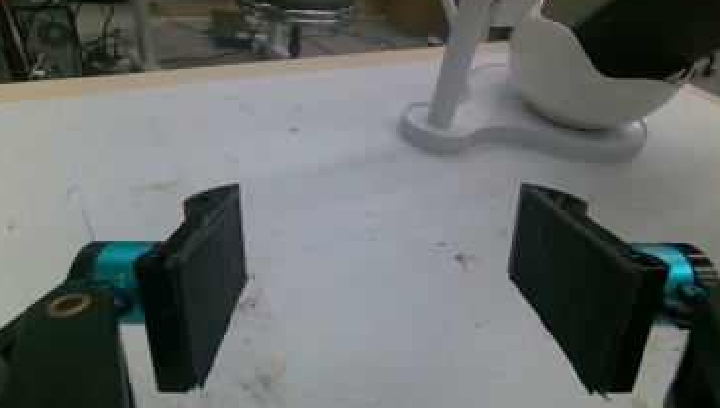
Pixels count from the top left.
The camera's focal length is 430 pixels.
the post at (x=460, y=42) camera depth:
29.4 cm
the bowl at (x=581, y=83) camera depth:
32.4 cm
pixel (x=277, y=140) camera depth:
30.0 cm
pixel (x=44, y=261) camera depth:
18.8 cm
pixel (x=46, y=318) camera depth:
6.0 cm
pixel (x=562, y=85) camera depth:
33.4 cm
